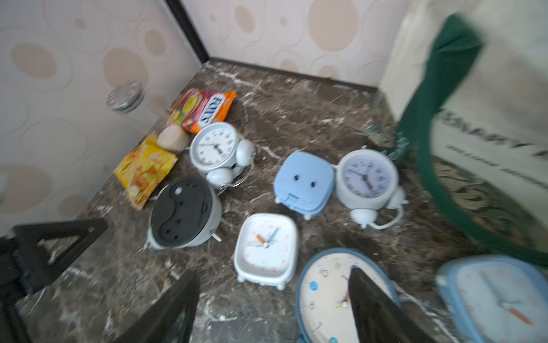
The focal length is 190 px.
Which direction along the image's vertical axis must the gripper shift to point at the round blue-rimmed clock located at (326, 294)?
Camera frame says down.
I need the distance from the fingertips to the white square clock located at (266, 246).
About 200 millimetres from the white square clock located at (266, 246).
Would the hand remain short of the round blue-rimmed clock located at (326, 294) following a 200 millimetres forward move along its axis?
No
